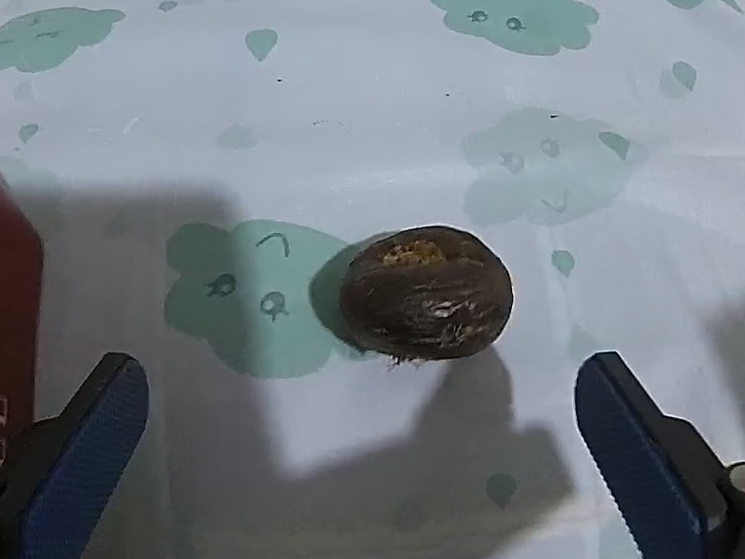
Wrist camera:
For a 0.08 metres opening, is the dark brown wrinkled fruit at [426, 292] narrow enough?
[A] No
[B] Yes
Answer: B
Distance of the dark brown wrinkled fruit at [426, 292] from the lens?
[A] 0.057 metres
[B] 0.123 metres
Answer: B
